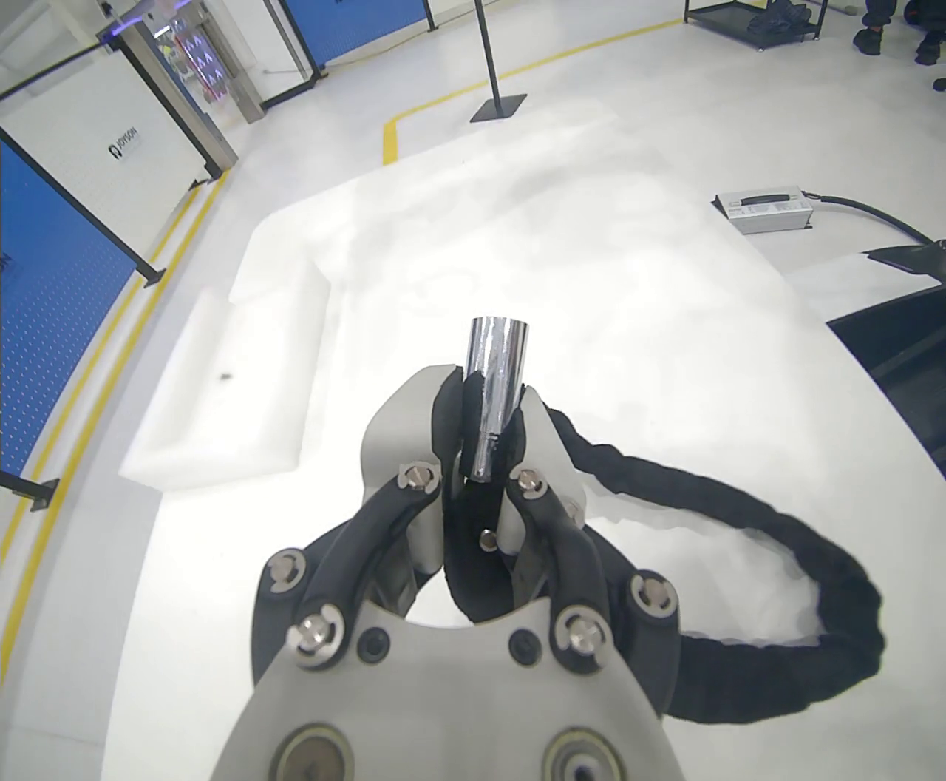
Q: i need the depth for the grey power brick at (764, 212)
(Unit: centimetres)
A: 101.3 centimetres.
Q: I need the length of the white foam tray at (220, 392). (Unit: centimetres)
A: 26.4 centimetres.
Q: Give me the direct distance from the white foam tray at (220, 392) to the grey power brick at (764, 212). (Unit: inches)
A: 58.0 inches.
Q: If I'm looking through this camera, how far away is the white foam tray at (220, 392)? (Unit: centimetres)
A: 37.7 centimetres.
